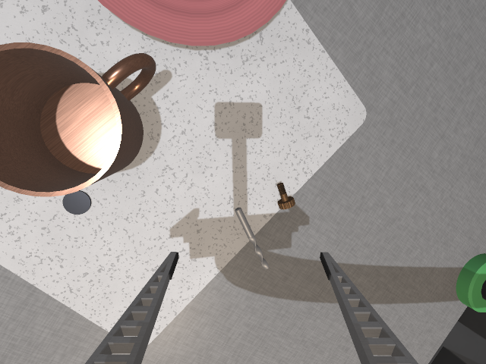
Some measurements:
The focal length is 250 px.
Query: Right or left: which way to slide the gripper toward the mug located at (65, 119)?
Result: left
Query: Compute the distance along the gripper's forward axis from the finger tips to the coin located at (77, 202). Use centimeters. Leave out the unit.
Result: 7.4
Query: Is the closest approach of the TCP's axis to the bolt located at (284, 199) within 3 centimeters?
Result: no
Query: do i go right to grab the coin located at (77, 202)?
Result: no
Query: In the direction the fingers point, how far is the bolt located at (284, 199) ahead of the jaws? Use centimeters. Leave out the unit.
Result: 11.3
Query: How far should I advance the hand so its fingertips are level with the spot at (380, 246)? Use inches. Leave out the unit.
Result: 5.5
